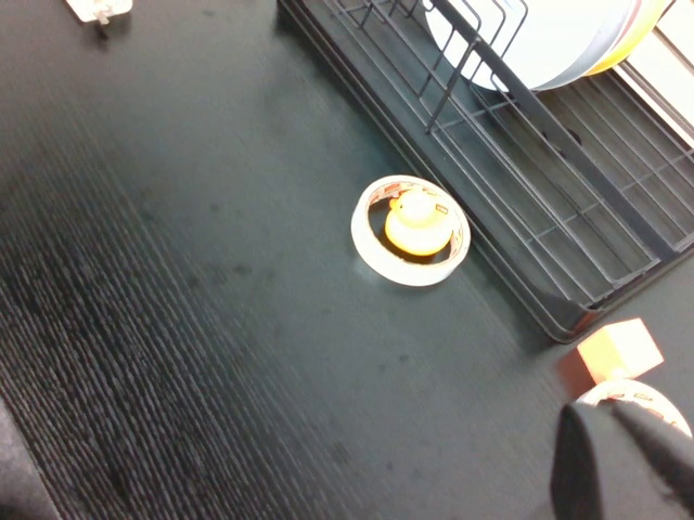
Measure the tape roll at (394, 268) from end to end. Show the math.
Actual size ≈ 9.0 cm
Edges: (356, 204), (463, 258)
Size in pixels = sqrt((463 - 356)^2 + (258 - 204)^2) = 120 px
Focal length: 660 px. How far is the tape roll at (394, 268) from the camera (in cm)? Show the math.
Distance = focal length * actual size / size in pixels = 660 * 9.0 / 120 = 49.5 cm
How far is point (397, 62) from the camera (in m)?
0.592
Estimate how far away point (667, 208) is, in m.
0.623
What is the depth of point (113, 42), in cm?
52.4
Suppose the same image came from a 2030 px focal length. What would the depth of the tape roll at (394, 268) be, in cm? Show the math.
Distance = focal length * actual size / size in pixels = 2030 * 9.0 / 120 = 152.2 cm
